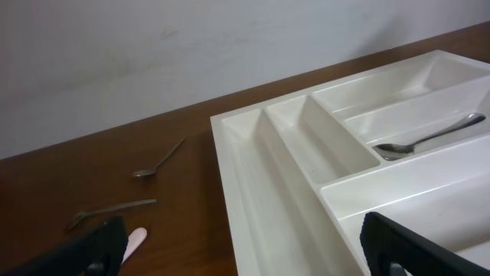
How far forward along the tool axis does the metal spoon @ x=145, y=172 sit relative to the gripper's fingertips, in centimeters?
28.1
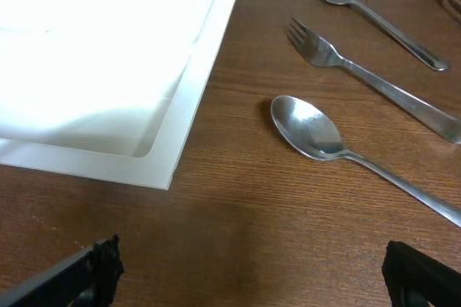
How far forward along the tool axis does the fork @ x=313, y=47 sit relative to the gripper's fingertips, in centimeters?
21.3
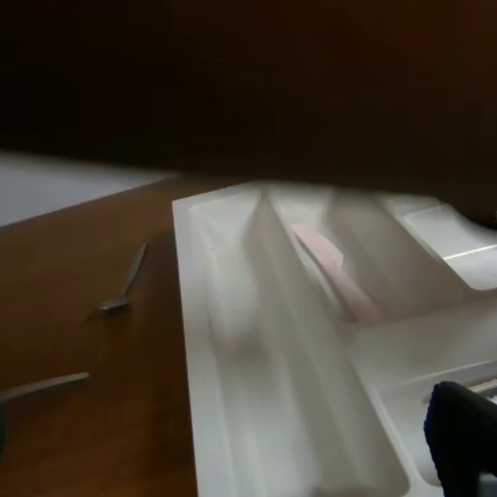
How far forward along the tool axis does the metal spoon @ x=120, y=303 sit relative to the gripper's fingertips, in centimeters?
27.8
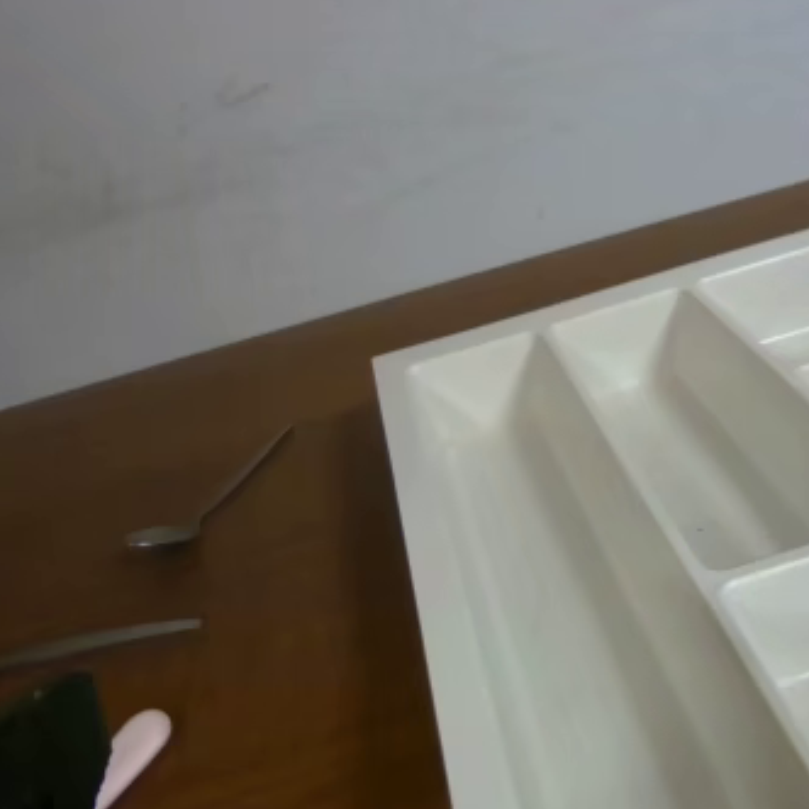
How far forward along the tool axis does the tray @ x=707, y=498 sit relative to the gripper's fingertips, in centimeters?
23.9
